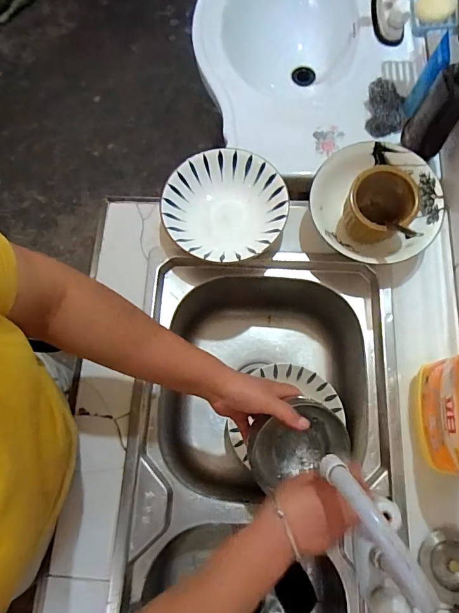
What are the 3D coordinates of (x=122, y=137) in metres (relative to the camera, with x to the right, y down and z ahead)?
(-0.456, -0.721, 1.713)

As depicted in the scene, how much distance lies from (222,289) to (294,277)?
14.6 cm

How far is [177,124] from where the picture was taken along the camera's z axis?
178.4 cm

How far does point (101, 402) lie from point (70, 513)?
15.8 centimetres

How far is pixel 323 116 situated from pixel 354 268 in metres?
0.334

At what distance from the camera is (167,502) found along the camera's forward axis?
1.879ft

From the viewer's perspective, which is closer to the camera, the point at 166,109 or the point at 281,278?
the point at 281,278

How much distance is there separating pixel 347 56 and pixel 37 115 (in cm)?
140.0

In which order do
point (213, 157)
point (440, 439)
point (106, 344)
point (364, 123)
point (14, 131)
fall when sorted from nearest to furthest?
point (106, 344) → point (440, 439) → point (213, 157) → point (364, 123) → point (14, 131)

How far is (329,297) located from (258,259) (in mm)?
178

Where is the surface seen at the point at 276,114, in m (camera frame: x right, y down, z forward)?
(0.098, -0.397, 0.832)

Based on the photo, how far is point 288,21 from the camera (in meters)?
0.988

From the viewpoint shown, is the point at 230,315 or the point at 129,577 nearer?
the point at 129,577

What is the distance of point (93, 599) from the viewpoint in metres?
0.533

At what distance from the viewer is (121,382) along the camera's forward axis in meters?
0.624

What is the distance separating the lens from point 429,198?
0.631m

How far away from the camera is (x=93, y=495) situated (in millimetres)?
576

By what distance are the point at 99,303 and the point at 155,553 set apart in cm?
37.7

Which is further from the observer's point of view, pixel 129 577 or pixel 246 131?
pixel 246 131

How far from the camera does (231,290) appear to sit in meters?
0.767

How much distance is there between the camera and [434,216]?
0.617 metres

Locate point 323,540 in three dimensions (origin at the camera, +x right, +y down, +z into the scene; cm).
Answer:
(9.3, 23.4, 40.1)

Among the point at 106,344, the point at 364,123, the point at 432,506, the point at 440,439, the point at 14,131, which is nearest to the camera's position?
the point at 106,344
